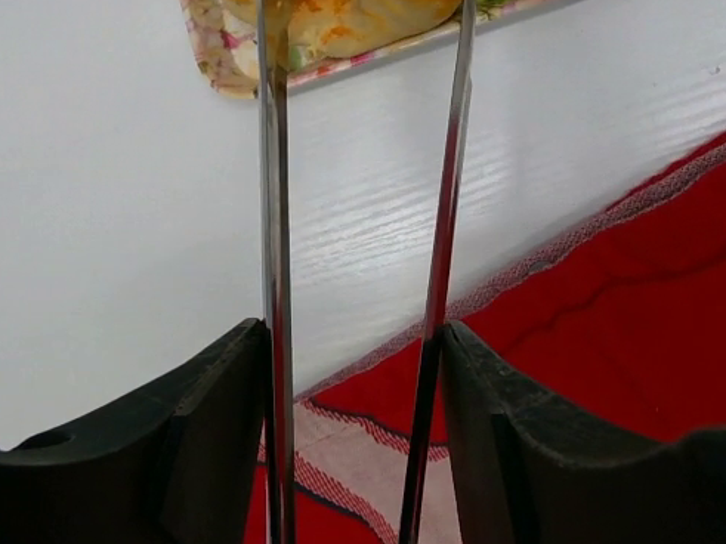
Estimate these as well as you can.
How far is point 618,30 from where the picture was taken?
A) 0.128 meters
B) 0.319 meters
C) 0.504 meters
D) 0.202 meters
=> D
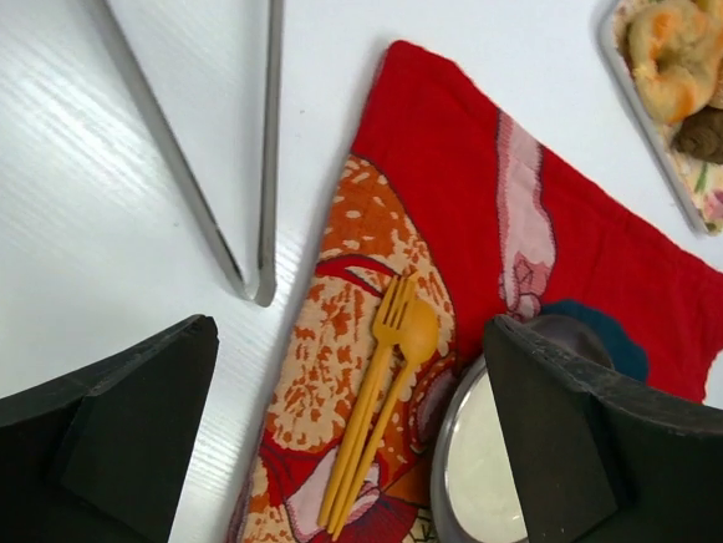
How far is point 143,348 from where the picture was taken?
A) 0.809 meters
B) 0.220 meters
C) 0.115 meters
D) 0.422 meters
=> C
